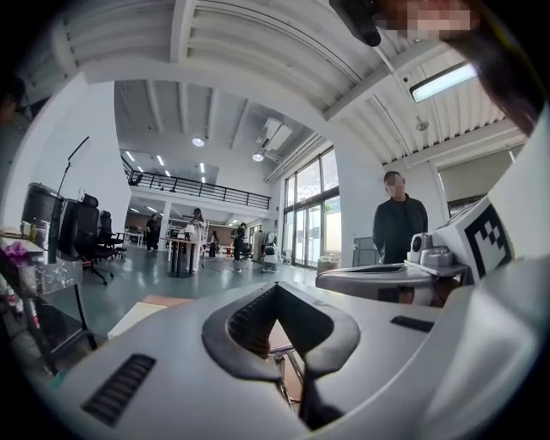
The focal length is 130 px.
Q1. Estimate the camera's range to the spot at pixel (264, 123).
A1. 4.97 meters.

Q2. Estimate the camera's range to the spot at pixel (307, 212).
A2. 5.25 meters.

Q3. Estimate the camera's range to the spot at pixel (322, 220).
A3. 4.45 meters.

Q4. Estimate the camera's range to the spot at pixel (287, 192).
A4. 6.86 meters.

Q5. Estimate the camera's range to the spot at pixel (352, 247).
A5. 2.91 meters.

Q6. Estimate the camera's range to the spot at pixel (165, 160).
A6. 5.37 meters.

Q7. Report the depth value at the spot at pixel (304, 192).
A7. 5.58 meters.

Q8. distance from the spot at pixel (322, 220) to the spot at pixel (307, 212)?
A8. 0.94 meters.

